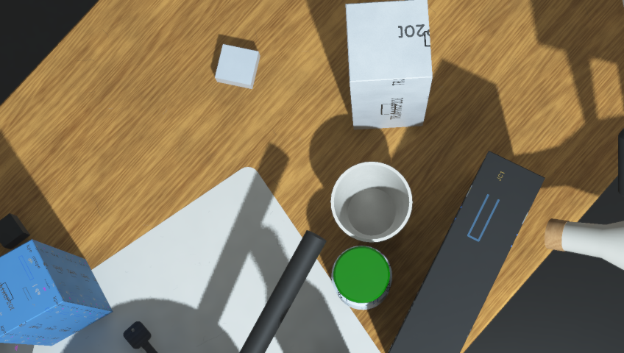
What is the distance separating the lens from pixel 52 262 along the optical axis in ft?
3.658

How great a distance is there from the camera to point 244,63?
1.291 m

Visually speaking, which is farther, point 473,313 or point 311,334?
point 311,334

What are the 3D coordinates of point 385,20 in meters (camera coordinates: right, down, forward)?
(0.066, -0.142, 1.082)

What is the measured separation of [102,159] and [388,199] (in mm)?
314

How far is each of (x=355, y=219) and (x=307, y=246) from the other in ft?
0.500

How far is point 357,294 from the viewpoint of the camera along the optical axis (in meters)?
1.164

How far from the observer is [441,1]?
1310 millimetres

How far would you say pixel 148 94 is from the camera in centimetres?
131.1

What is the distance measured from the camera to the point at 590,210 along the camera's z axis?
213.9 cm

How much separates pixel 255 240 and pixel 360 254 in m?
0.154

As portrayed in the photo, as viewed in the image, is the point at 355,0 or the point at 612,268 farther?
the point at 612,268

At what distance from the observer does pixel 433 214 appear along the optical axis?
1274 mm

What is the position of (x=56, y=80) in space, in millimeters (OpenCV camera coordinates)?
(-283, -106, 1319)

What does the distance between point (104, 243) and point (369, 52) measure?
0.393 meters

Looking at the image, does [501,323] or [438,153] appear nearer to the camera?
[438,153]

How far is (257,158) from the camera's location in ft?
4.243
